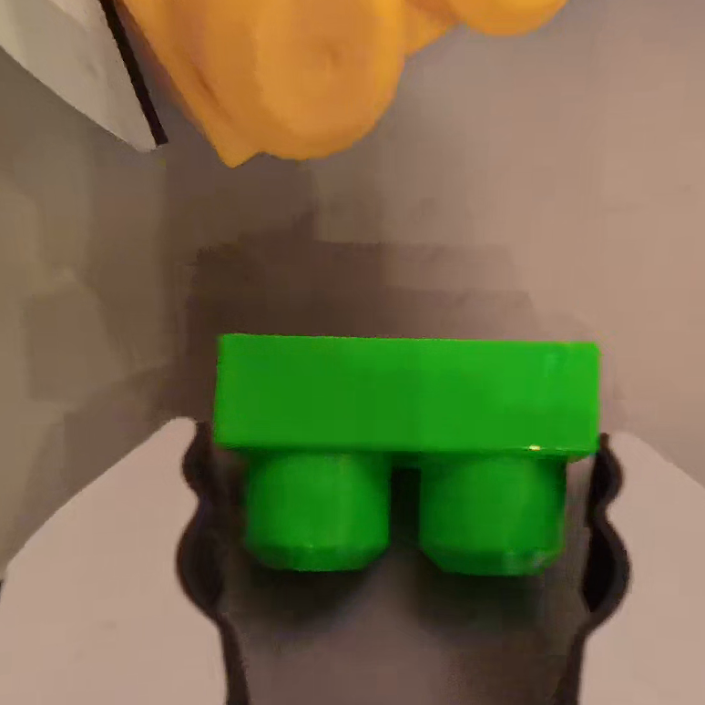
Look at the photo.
[INFO] sensor-to-point at x=467, y=493 distance: 119 mm
[INFO] the point at x=238, y=326 depth from viewpoint: 164 mm
[INFO] the point at x=467, y=493 distance from the point at x=238, y=326: 68 mm
